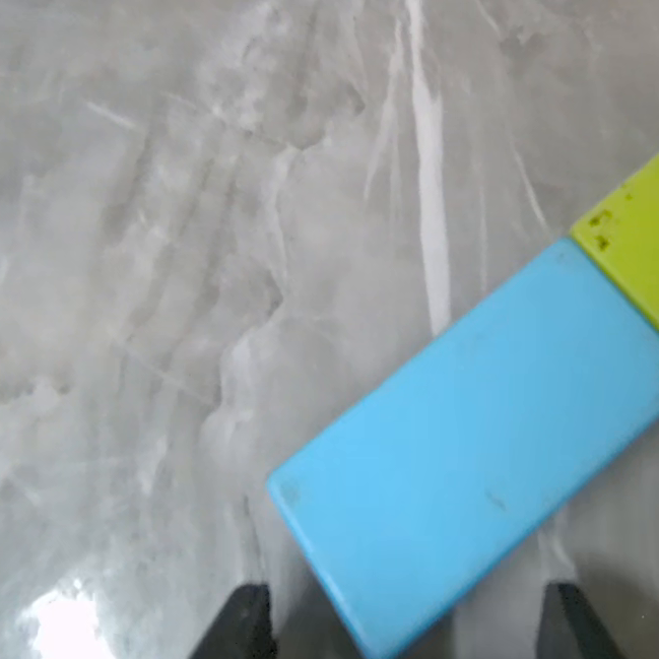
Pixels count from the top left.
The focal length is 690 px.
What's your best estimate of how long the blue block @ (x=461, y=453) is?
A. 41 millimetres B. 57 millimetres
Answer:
B
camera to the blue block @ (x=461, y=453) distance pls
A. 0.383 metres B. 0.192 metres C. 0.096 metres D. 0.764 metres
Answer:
C
